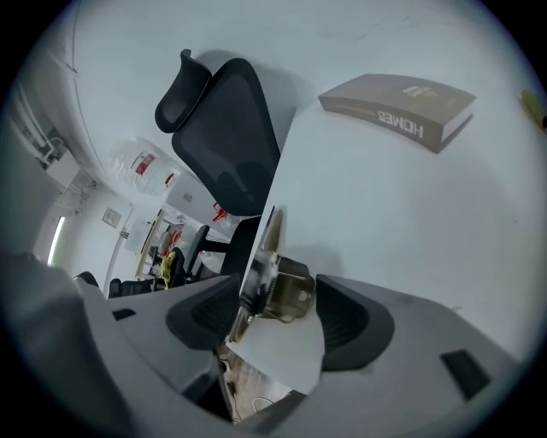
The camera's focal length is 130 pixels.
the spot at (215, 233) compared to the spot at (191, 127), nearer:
spot at (191, 127)
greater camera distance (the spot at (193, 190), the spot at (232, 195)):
spot at (193, 190)
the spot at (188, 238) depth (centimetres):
145
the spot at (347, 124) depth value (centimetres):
20
